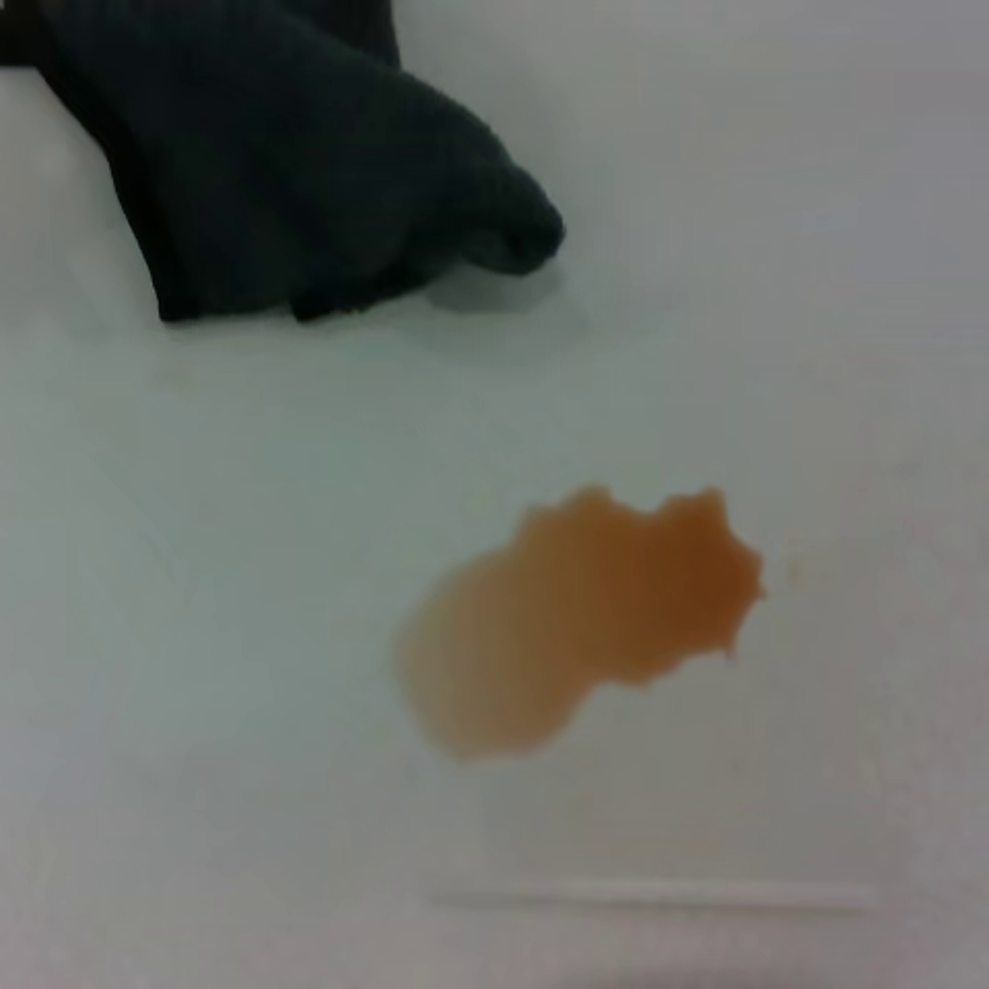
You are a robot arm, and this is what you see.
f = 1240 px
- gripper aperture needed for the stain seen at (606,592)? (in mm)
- 39 millimetres
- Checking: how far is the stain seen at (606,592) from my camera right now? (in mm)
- 259 millimetres
